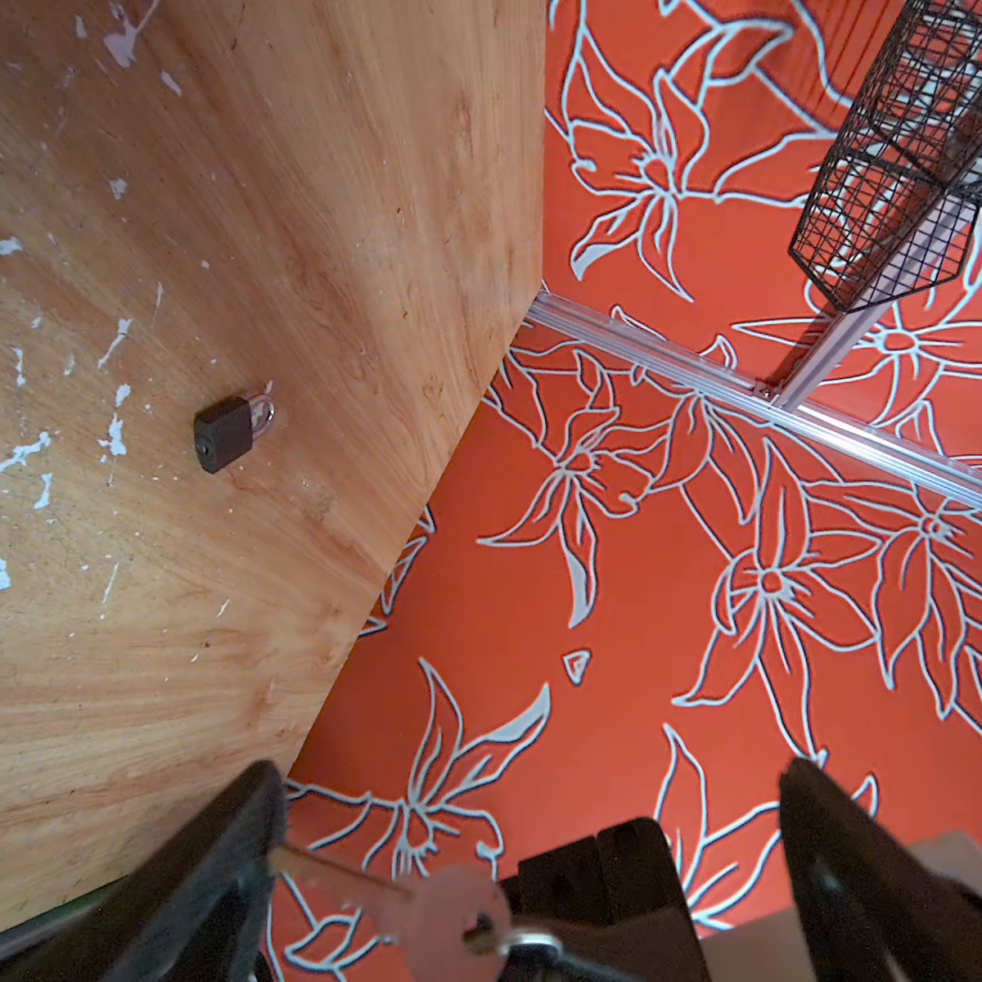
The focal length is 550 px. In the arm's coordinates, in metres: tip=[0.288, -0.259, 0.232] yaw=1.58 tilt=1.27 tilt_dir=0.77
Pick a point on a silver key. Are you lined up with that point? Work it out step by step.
Silver key: pixel (410, 901)
Spot straight below the gripper: left of the image
Gap right in the image ≈ -0.021 m (measured parallel to the ground, though from here the point appears right of the landing spot)
Gap up in the image ≈ 0.000 m
Image right, in the arm's axes = (cos(yaw), sin(yaw)) = (cos(1.58), sin(1.58)) = (-0.009, 1.000)
Image up, in the arm's axes = (-sin(yaw), cos(yaw)) = (-1.000, -0.009)
Move = gap right * image right + gap up * image up = -0.021 * (-0.009, 1.000) + 0.000 * (-1.000, -0.009) = (0.000, -0.021) m
Goal = tip + move = (0.288, -0.259) + (0.000, -0.021) = (0.288, -0.280) m
Distance to move = sqrt(0.000^2 + (-0.021)^2) = 0.021 m
Lined up (within 0.02 m)? 0.021 >= 0.02, so no
